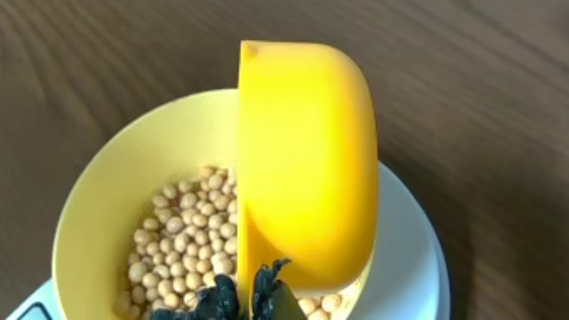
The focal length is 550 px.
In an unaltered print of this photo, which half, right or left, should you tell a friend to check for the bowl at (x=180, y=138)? left
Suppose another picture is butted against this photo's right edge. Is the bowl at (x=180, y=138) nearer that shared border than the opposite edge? no
